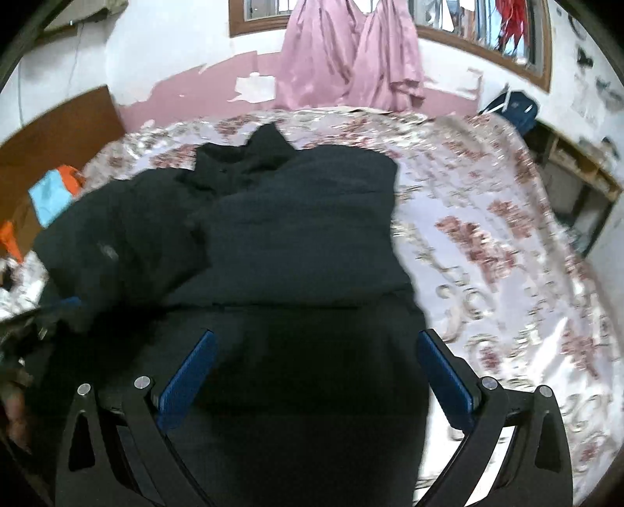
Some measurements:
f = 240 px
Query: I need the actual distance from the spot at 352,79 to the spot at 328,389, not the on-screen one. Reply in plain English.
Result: That's roughly 45 inches.
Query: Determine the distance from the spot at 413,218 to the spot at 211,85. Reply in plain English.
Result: Roughly 50 inches.
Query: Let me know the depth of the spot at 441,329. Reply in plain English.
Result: Approximately 7 inches.
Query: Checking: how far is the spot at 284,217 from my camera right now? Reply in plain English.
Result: 8 inches or so.
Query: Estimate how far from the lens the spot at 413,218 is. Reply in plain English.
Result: Looks like 12 inches.
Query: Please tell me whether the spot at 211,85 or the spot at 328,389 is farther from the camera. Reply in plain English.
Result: It would be the spot at 211,85.
